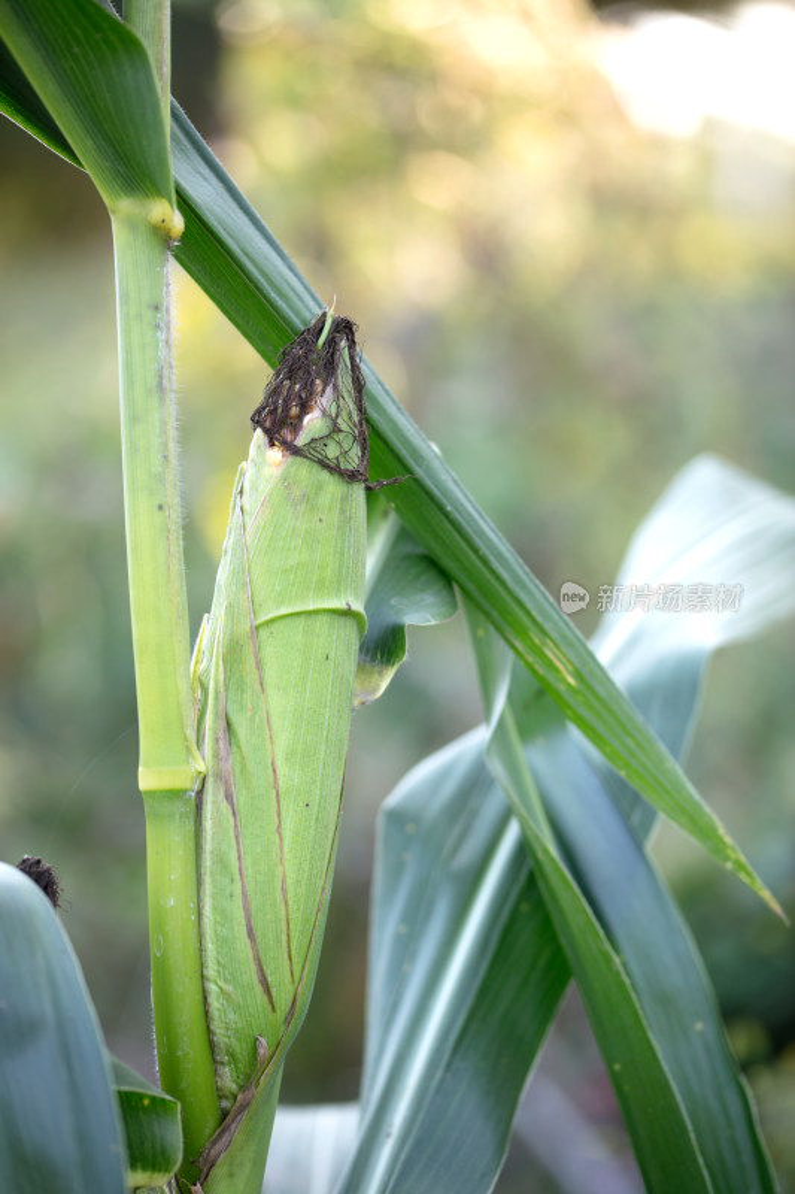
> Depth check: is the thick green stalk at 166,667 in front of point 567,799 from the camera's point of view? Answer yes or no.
yes
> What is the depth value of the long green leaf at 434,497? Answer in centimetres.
33.4
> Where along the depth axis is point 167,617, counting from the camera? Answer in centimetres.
28.4
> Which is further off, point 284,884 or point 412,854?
point 412,854
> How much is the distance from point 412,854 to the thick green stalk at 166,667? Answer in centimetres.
21.7
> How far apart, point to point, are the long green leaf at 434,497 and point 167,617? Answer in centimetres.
9.0
